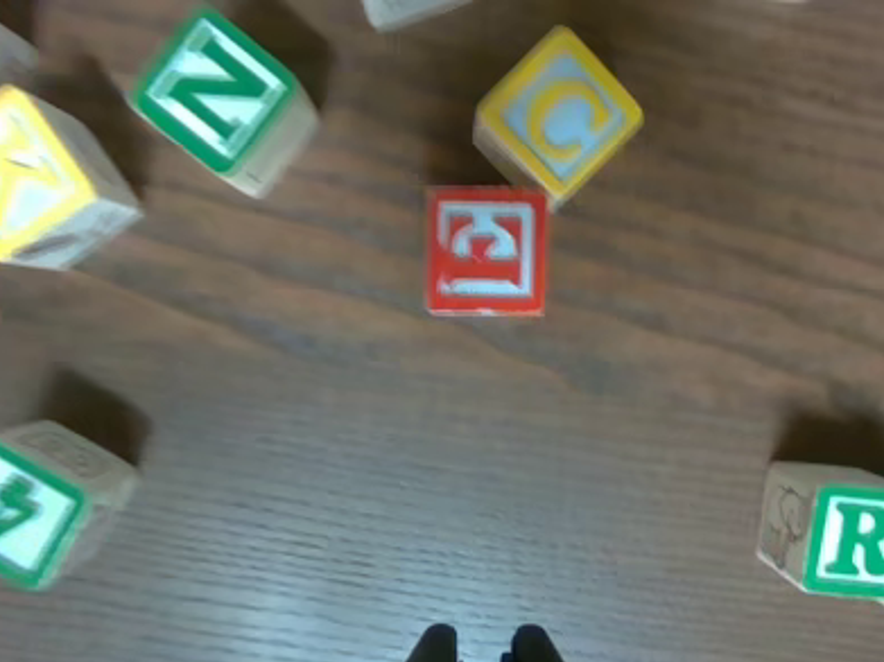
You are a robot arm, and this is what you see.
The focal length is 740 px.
> If the photo were rotated 180 degrees, which side of the wooden block at (16,168) would the red-edged block at (484,218) be on, left or right?
(A) right
(B) left
B
> To grab the wooden block at (16,168) from the side while staying clear of the red-edged block at (484,218), approach from its right or left side, camera's view?
(A) left
(B) right
A
> Using clock directions with 12 straight ahead, is the green-framed cube at (224,100) nearer 9 o'clock or 3 o'clock for someone in front of the camera facing it?
(A) 3 o'clock
(B) 9 o'clock
A
> If detections are sorted by top-left-origin y in ascending order, which comes first, the green-framed cube at (224,100) or the red-edged block at (484,218)?
(A) the red-edged block
(B) the green-framed cube
B
> Between the green-framed cube at (224,100) and the image centre, which has the smaller pixel x-coordinate, the object or the centre?
(A) the object
(B) the centre
A
